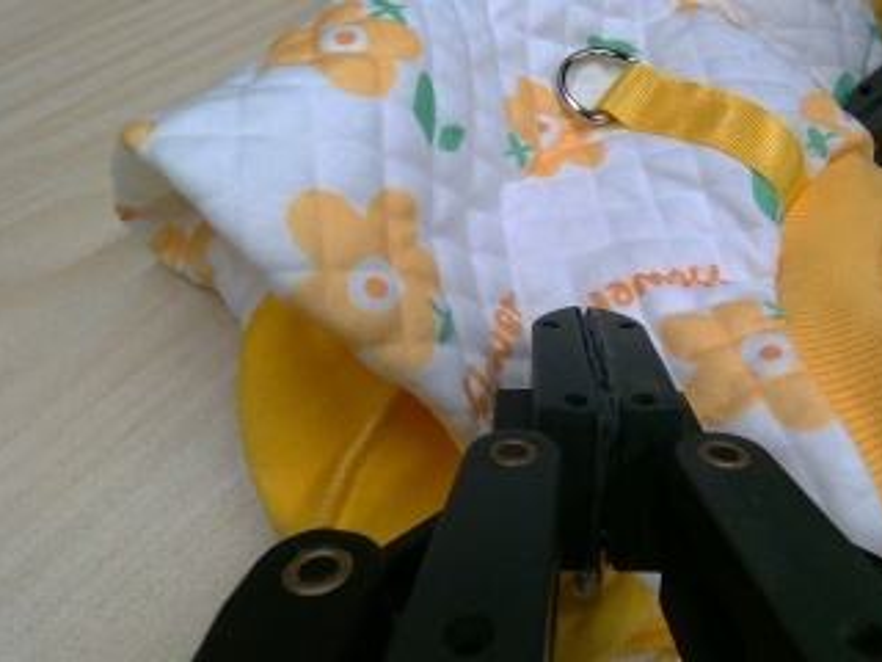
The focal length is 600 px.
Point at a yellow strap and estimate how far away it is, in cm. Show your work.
Pixel: (698, 117)
Endpoints: (615, 79), (804, 176)
Apparent span = √((804 - 615)² + (176 - 79)²) = 212 px
True span ≈ 4.8 cm
Distance = focal length · true span / apparent span = 600 · 4.8 / 212 = 13.6 cm
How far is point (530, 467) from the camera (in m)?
0.068
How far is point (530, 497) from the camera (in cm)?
6.3
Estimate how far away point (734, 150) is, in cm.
12.2
